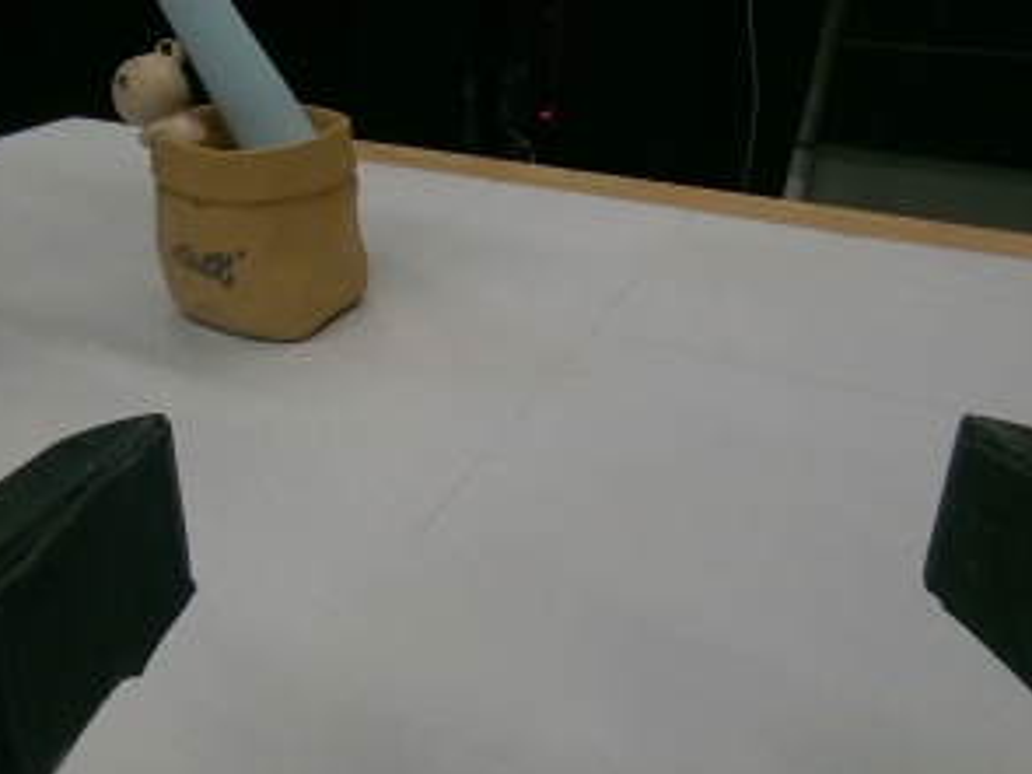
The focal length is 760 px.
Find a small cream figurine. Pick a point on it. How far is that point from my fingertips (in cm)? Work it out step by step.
Where the fingertips would meet: pixel (552, 464), depth ≈ 11.2 cm
Small cream figurine: pixel (152, 82), depth ≈ 26.6 cm
Forward = object depth − fingertip depth = 26.6 − 11.2 = 15.4 cm
Right of the fingertips ≈ -12.9 cm
Down from the fingertips ≈ -12.5 cm
Total distance = √(forward² + right² + down²) = √(15.4² + (-12.9)² + (-12.5)²) = 23.7 cm
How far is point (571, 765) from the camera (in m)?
0.16
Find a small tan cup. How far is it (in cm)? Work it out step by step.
Location: (264, 260)
Opposite edges: (160, 229), (355, 214)
Apparent size = √((355 − 160)² + (229 − 214)²) = 196 px
Physical size ≈ 7.6 cm
Distance from the camera = focal length × physical size / apparent size = 760 × 7.6 / 196 = 29.5 cm
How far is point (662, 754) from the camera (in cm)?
15.8
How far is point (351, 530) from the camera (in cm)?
21.6
